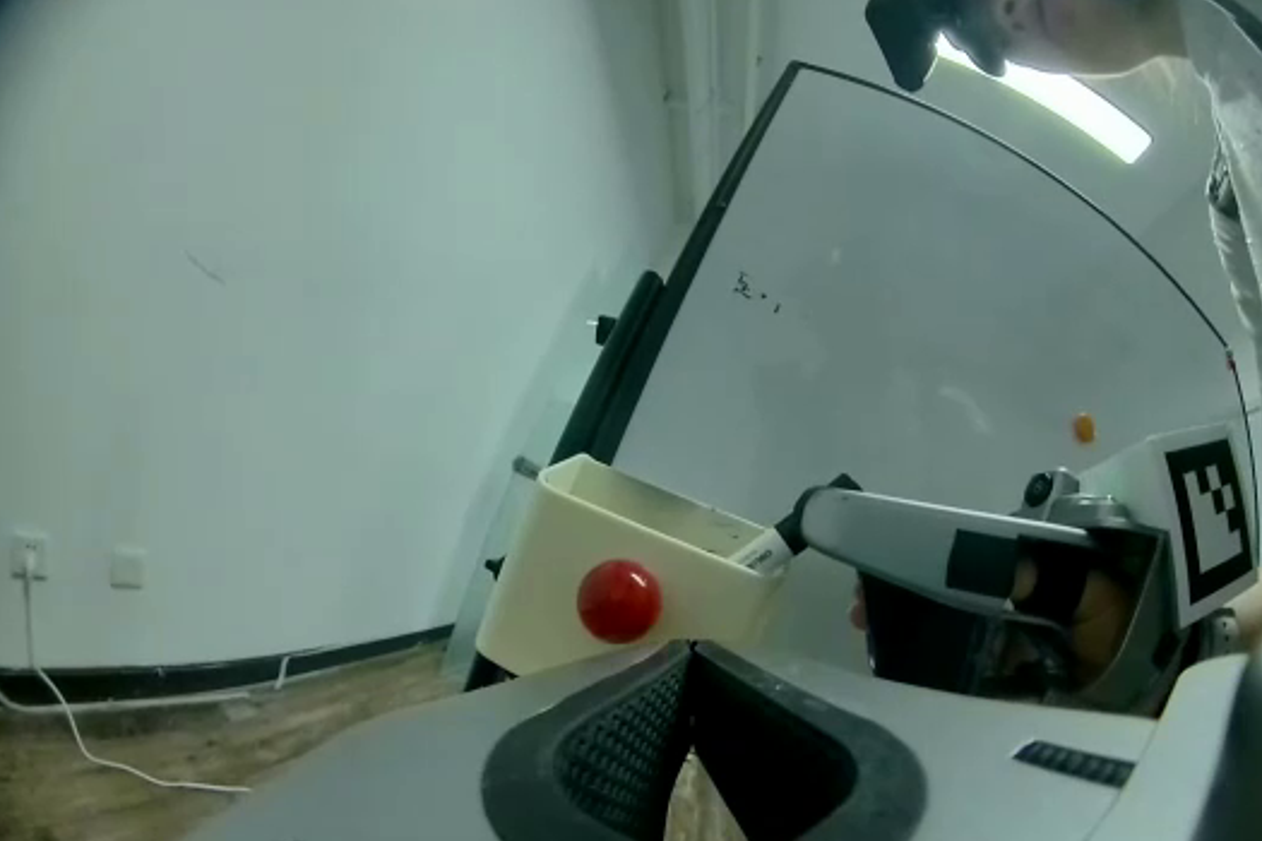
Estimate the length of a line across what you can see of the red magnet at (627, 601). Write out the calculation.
Real size ≈ 3.0 cm
Opposite edges: (578, 601), (662, 601)
Size in pixels = 662 - 578 = 84 px
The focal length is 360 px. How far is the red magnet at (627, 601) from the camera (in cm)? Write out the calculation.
Depth = focal length × real size / size in pixels = 360 × 3.0 / 84 = 12.9 cm
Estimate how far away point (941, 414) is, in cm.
27.6
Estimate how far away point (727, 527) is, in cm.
20.2
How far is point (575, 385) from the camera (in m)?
2.075
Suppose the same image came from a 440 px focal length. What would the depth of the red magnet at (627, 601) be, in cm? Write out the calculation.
Depth = focal length × real size / size in pixels = 440 × 3.0 / 84 = 15.7 cm
